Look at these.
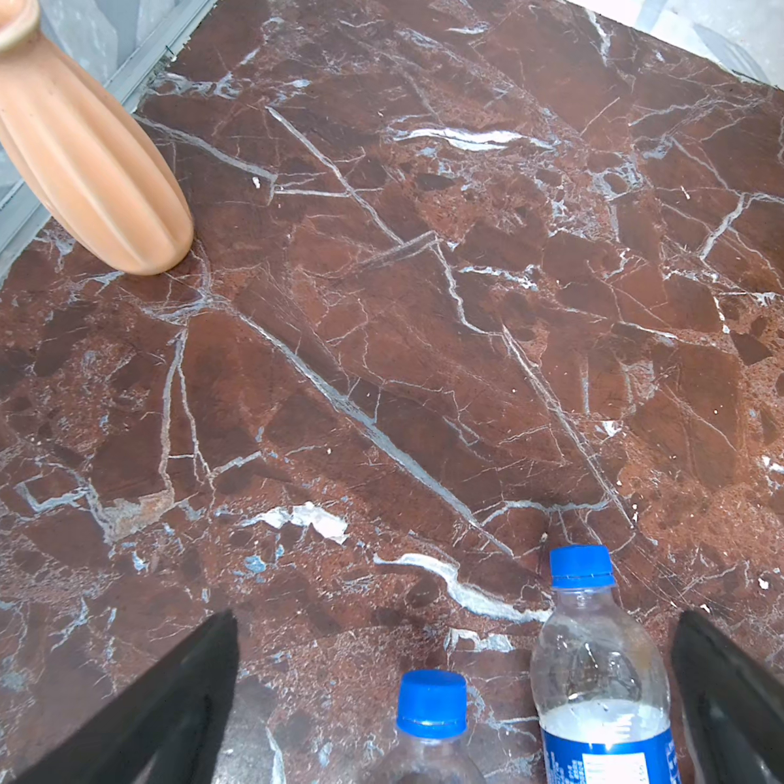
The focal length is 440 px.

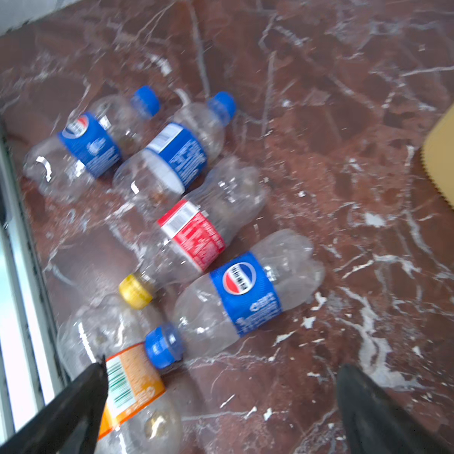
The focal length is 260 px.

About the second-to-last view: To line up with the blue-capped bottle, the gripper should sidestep right.
